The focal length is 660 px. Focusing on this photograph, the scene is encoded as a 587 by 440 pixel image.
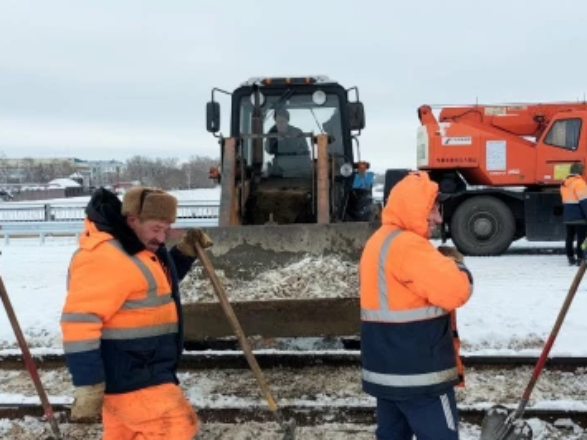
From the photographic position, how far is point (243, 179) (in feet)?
22.7

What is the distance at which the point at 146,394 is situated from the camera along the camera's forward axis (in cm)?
291

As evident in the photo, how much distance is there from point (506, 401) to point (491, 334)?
174cm

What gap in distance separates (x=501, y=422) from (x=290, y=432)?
1.33m

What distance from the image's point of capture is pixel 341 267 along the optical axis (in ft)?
17.7

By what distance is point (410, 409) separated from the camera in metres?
2.83

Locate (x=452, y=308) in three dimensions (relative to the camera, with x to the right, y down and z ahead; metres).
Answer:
(0.68, 0.38, 2.78)

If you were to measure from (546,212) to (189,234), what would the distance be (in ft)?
32.1

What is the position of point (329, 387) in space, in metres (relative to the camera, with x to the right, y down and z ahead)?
(0.30, 1.37, 5.25)

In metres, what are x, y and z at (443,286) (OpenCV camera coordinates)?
(0.63, 0.28, 2.68)

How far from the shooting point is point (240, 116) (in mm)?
7881

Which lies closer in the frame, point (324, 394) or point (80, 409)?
point (80, 409)

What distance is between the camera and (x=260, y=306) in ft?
15.7

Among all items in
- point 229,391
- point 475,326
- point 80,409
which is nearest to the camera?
point 80,409

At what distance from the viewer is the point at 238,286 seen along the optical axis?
5328 mm

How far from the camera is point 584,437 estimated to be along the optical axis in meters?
4.08

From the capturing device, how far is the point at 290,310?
4.77m

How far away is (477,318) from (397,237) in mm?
4587

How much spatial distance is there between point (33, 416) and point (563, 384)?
405 centimetres

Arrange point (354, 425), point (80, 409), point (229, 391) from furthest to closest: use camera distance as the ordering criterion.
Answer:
point (229, 391) > point (354, 425) > point (80, 409)

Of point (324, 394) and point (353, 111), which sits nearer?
point (324, 394)

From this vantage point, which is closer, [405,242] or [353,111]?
[405,242]

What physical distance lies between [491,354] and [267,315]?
218cm
